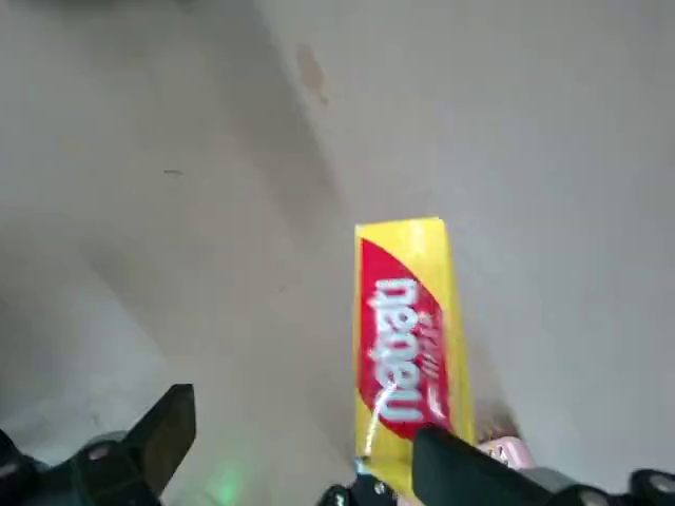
Input: Which sits closer to the camera, point [87, 303] or the pack at [406, 337], in this frame?
Output: the pack at [406, 337]
Input: How far into the scene is point [30, 150], counting from the camera (centimeters)?
Output: I'd estimate 48.8 centimeters.
Input: Could you estimate how far point [295, 426] is from the camera (centimeters)?
Output: Maybe 67.5 centimeters.
Input: nearer the camera? point [509, 392] or point [565, 25]
Output: Point [565, 25] is in front.
Input: nearer the camera? point [85, 56] or point [349, 461]
Output: The closer one is point [85, 56].
Input: need distance the pack at [406, 337] to point [565, 25]
(Unit: centimeters)
Output: roughly 45.2 centimeters
Input: Calculate the distance from point [30, 150] to point [87, 303]. (Unit: centimeters)
Output: Roughly 21.3 centimeters in a straight line.
